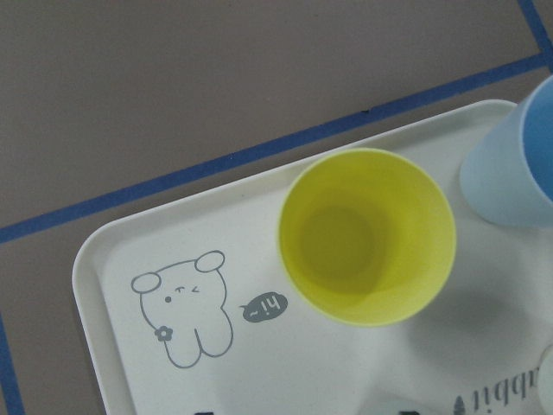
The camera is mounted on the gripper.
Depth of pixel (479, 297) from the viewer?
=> Maybe 0.246 m.
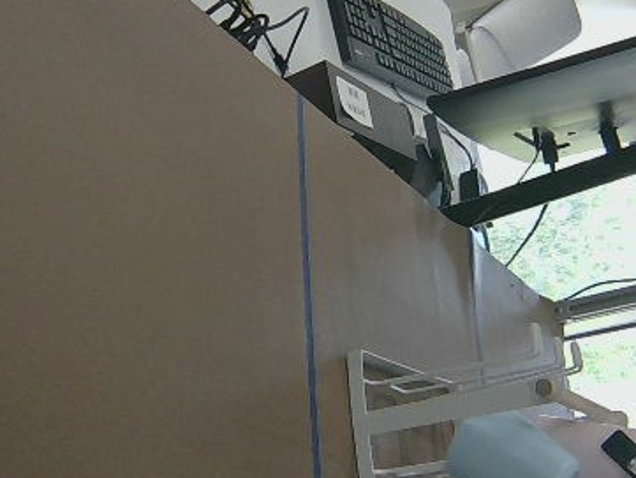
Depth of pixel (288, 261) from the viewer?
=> Maybe 0.685 m.
